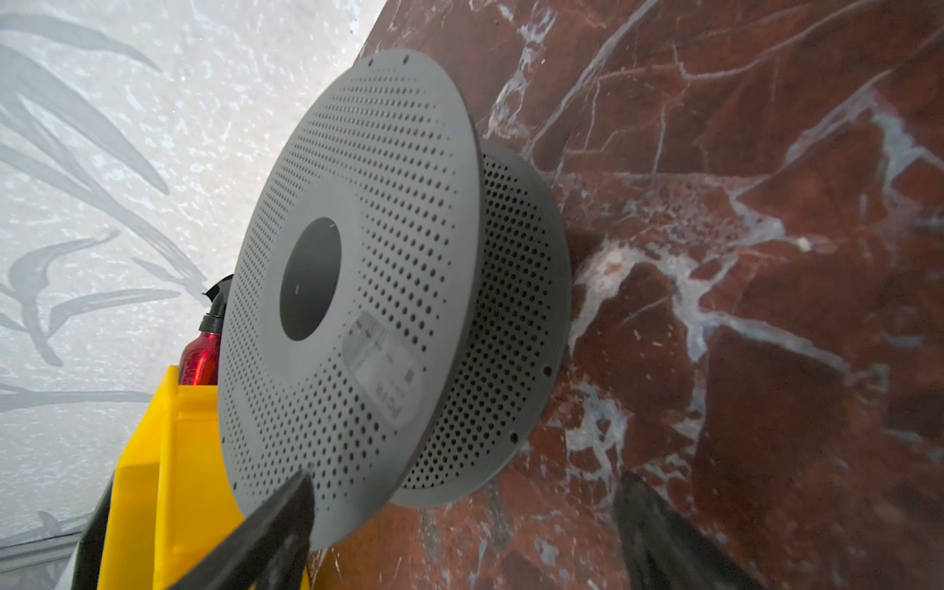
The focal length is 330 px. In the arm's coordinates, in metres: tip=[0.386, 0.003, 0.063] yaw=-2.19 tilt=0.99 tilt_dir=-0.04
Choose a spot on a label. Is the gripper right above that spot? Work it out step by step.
Label: pixel (382, 368)
Spot straight below the gripper: (541, 464)
Offset right in the picture ≈ -0.018 m
Offset up in the picture ≈ 0.032 m
Picture right, in the arm's axes = (cos(yaw), sin(yaw)) = (cos(-2.19), sin(-2.19)) = (-0.580, -0.814)
Picture up, in the arm's axes = (-sin(yaw), cos(yaw)) = (0.814, -0.580)
Move = offset right × picture right + offset up × picture up = -0.018 × (-0.580, -0.814) + 0.032 × (0.814, -0.580) = (0.036, -0.004) m
Target = tip + move = (0.386, 0.003) + (0.036, -0.004) = (0.422, -0.001) m
Distance to move = √(0.036² + (-0.004)²) = 0.036 m
Lined up (within 0.02 m)? 0.036 ≥ 0.02, so no
